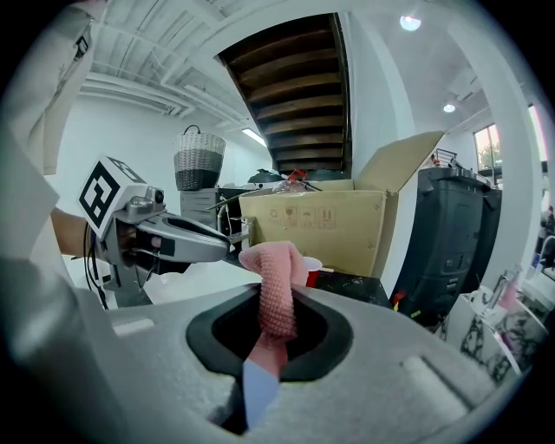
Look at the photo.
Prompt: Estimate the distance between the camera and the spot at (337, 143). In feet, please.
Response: 5.5 ft

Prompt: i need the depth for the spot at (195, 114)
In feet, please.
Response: 6.3 ft

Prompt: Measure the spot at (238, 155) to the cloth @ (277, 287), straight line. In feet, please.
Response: 11.6 ft

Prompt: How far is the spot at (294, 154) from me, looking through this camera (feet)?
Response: 7.1 ft

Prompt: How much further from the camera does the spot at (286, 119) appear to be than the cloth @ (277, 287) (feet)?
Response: 5.1 ft

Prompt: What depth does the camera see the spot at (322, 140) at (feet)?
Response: 5.7 ft

